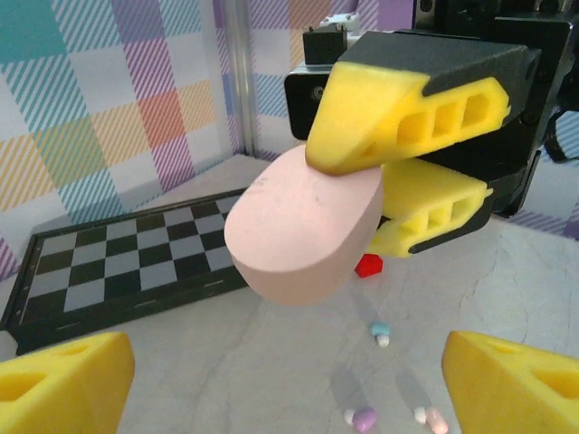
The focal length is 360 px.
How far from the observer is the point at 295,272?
0.094m

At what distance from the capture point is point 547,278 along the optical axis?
441mm

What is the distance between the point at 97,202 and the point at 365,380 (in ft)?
1.639

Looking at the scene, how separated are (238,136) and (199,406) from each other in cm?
63.9

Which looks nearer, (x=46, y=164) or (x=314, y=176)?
(x=314, y=176)

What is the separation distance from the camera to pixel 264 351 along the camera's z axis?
0.369 meters

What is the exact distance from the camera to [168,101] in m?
0.659

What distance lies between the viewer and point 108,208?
24.05 inches

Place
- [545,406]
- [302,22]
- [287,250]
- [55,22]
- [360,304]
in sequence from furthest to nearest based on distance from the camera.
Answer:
[302,22] → [55,22] → [360,304] → [287,250] → [545,406]

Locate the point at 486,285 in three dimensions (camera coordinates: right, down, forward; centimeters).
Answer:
(24.9, 8.3, 43.5)

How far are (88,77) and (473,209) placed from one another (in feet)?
1.885

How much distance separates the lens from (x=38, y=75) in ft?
1.556

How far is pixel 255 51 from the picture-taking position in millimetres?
745

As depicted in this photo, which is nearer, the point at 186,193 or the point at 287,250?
the point at 287,250

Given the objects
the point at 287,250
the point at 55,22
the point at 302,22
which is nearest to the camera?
the point at 287,250

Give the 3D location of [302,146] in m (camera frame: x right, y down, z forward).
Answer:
(0.006, -0.024, 0.121)

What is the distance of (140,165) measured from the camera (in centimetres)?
64.4

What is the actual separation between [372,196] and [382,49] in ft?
0.174

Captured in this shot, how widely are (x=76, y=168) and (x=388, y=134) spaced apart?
56.9 cm

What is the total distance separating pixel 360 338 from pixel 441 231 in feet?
0.880

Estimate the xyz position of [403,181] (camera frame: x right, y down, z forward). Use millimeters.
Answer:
(48, -15, 143)

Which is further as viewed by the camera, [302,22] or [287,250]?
[302,22]

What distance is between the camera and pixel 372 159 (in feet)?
0.357
